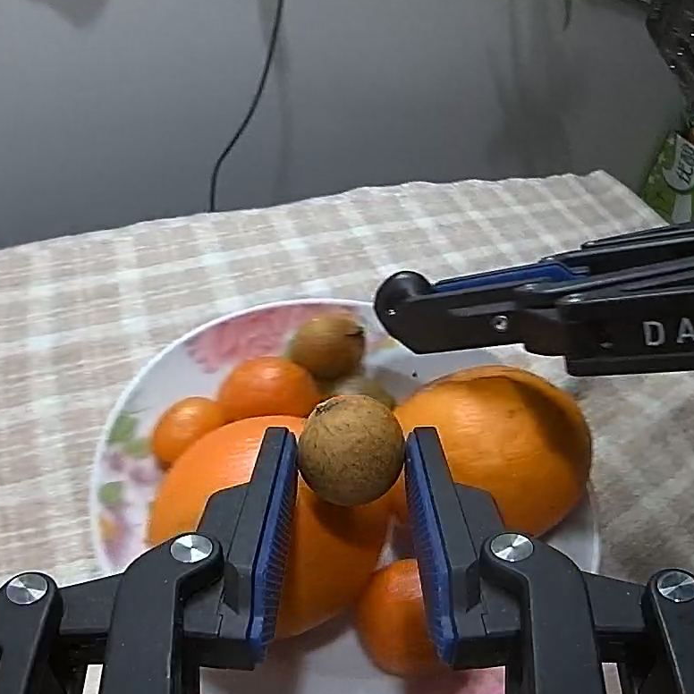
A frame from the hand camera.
Planning a pinch grasp: is the brown fruit at (350, 444) narrower than the 3.5 centimeters finger gap? (Y/N) -> Y
How far are the brown fruit at (350, 444) and the floral white plate at (315, 691) from each other (centimetres)? Number only. -> 8
From the camera, how far is the brown fruit at (350, 444) (centimetres)? Number only. -> 11
